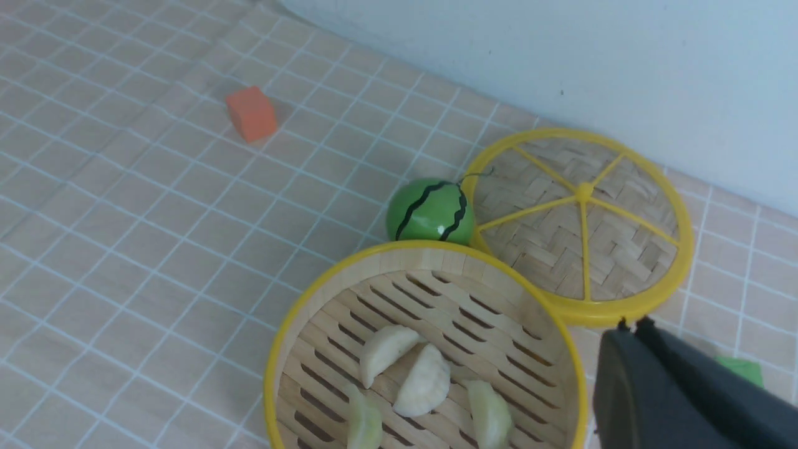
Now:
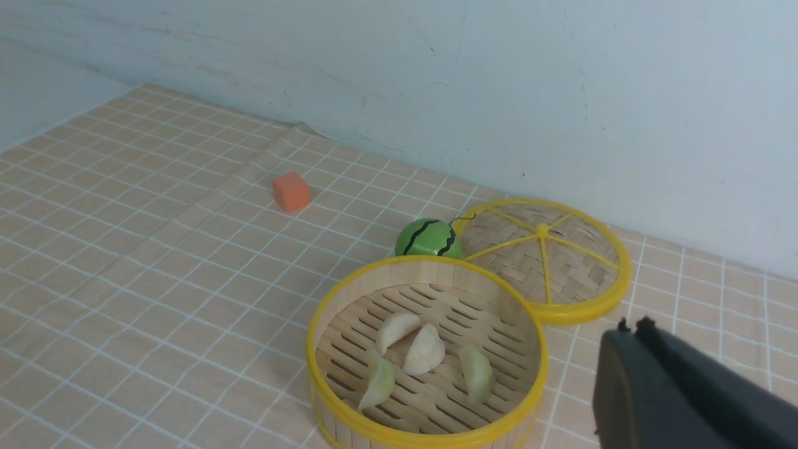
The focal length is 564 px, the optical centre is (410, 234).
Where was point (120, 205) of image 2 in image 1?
[30, 129]
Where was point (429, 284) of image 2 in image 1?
[431, 271]
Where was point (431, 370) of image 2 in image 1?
[432, 410]
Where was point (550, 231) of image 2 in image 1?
[594, 190]
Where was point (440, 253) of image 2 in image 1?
[446, 233]
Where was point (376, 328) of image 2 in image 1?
[362, 340]
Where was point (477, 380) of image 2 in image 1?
[492, 437]
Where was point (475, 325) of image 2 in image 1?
[490, 338]
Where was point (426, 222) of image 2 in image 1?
[428, 187]
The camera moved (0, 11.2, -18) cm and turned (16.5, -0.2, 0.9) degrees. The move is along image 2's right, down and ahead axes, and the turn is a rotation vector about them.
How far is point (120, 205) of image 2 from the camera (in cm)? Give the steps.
In image 1: (30, 129)
Lens distortion: small
Corrected for the turn = (30, 129) rotated by (-16.5, 0.2, -0.9) degrees = (36, 299)
Shift in y = 299 - 205 = 94 px
Pixels from centre = 299 - 234 = 65 px
Depth = (focal length × move down - pixels from centre × move ahead) / shift = (564 × 11.2 - 65 × (-18)) / 94 = (6316.8 - (-1170)) / 94 = 7486.8 / 94 = 79.6 cm
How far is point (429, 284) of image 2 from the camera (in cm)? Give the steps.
In image 1: (431, 271)
Lens distortion: small
Corrected for the turn = (431, 271) rotated by (-16.5, 0.2, -0.9) degrees = (436, 442)
Shift in y = 442 - 284 = 158 px
Pixels from centre = 442 - 234 = 208 px
Depth = (focal length × move down - pixels from centre × move ahead) / shift = (564 × 11.2 - 208 × (-18)) / 158 = (6316.8 - (-3744)) / 158 = 10060.8 / 158 = 63.7 cm
